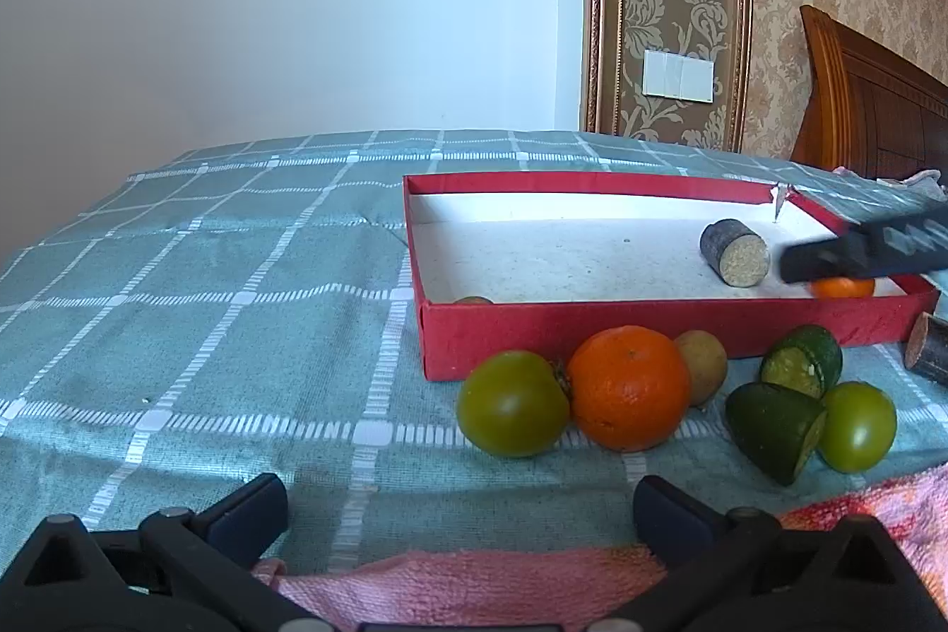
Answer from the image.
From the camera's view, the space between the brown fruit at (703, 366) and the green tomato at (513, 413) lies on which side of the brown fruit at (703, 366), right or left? Left
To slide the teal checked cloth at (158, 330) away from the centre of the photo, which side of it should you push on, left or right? Right
